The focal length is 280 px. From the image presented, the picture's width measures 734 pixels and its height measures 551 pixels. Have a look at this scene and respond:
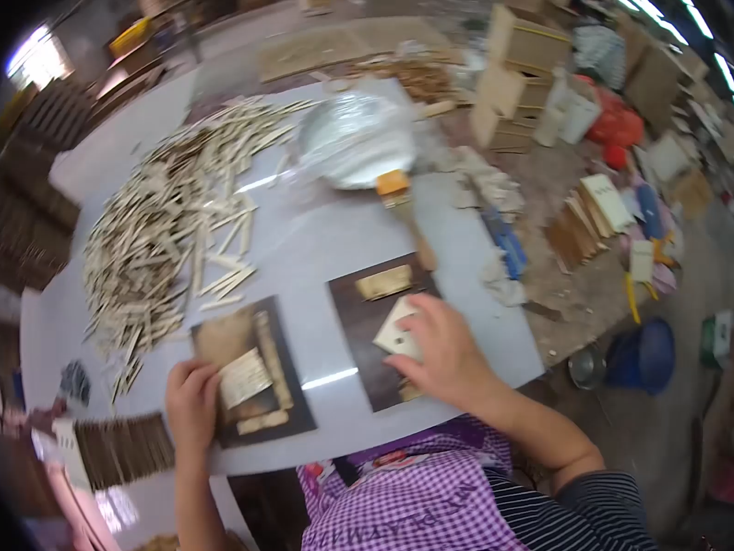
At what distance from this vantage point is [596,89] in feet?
1.311

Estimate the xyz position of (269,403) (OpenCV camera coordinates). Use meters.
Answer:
(-0.134, 0.172, 0.342)

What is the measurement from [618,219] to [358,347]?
41.4cm

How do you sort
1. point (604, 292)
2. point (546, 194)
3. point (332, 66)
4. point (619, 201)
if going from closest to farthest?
point (619, 201), point (604, 292), point (546, 194), point (332, 66)

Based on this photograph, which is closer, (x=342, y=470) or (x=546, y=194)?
(x=342, y=470)

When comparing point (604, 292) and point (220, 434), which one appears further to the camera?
point (604, 292)

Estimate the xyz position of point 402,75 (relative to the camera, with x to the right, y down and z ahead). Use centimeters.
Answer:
(7.7, -49.2, 56.5)

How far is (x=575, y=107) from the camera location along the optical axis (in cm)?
41.4

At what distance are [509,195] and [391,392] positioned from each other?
1.215ft

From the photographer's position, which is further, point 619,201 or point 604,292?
point 604,292

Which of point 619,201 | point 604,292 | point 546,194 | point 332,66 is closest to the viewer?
point 619,201

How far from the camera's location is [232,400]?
33.4cm

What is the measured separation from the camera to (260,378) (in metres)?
0.350

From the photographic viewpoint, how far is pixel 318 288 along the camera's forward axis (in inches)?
15.56

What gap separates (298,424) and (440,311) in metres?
0.239

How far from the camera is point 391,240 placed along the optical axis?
41.5cm

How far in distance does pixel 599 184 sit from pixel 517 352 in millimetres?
284

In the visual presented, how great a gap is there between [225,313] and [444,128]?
0.567m

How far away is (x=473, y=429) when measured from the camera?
395 millimetres

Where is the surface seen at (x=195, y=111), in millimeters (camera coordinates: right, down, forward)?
(-476, -445, 571)

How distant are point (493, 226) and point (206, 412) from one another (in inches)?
19.89

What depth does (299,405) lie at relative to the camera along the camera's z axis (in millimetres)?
346

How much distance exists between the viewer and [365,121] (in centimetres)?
41.1
